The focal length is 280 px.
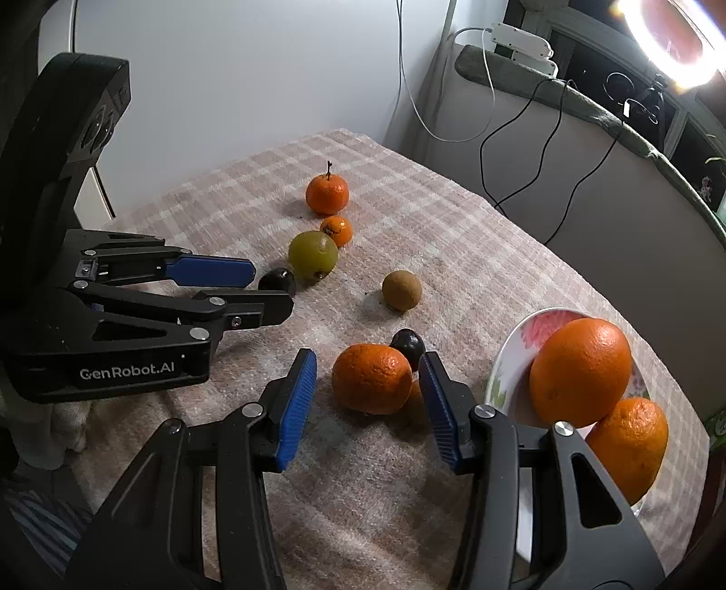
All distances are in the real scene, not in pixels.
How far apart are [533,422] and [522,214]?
48.5cm

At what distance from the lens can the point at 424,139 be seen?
57.2 cm

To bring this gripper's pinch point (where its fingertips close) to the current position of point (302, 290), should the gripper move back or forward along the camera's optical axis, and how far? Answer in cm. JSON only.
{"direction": "forward", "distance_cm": 5.5}

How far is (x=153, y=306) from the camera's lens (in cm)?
8.0

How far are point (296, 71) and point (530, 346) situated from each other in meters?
0.398

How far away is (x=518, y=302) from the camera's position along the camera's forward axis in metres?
0.205

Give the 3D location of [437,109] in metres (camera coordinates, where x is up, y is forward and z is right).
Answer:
(0.390, 0.513, 0.159)

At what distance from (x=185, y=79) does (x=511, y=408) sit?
0.400 meters

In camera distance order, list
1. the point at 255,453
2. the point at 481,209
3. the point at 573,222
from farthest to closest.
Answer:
the point at 573,222
the point at 481,209
the point at 255,453

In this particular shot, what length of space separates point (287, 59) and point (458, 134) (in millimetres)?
383

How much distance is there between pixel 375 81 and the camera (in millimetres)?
387

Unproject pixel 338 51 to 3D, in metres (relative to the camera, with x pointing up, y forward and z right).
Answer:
(0.338, 0.297, -0.038)

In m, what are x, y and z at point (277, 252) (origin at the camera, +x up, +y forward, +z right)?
(0.026, 0.201, -0.066)

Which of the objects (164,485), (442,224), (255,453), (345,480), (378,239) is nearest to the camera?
(164,485)

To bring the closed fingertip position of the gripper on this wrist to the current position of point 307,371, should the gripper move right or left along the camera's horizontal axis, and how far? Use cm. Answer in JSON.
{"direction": "left", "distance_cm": 2.3}

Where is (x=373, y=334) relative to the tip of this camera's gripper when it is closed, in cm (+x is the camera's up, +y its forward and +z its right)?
(0.7, 4.1, 0.4)

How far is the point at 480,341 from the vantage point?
0.176 m

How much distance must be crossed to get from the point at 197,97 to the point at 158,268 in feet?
0.753

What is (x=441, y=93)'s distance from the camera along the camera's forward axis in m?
0.481

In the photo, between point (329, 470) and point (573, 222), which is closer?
point (329, 470)

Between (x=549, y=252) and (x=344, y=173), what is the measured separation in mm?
244

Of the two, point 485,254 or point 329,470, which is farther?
point 485,254

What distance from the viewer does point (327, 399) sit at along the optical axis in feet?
0.449

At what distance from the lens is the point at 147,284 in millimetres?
161

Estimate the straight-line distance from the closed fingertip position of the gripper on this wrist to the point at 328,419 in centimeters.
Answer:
3.7

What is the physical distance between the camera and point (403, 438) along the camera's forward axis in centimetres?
12.8

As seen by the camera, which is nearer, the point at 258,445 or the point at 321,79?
the point at 258,445
